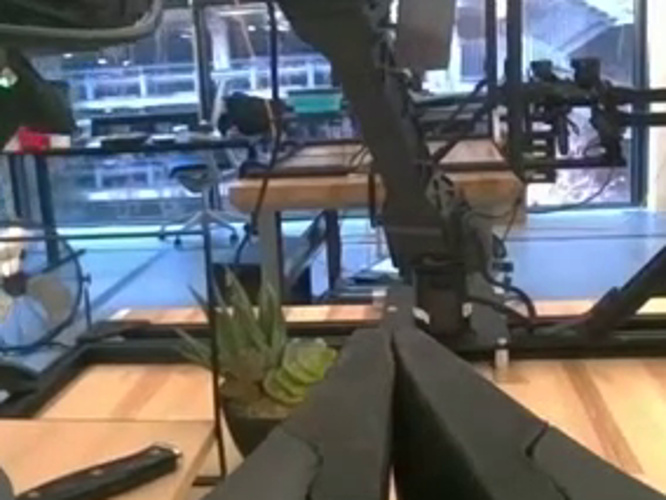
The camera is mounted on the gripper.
From where this photo was taken, how far away is pixel column 369, row 487?
6.3 centimeters.
From where this photo was taken, how far away is pixel column 338, row 390?
8.3 centimeters.
From where this photo was taken, how far away is pixel column 521, row 379?
68.7 centimeters.
From where this photo was taken, how far away is pixel column 230, row 43?
433.9 centimeters.
From where this photo was taken, how far away is pixel column 144, row 428?
52.6 centimeters.
From where this photo was taken, how far away is pixel column 660, row 404?
61.7 centimeters.
What's the as-the-crow-flies distance from pixel column 369, row 487 to pixel column 660, row 404?
62.2 centimeters.
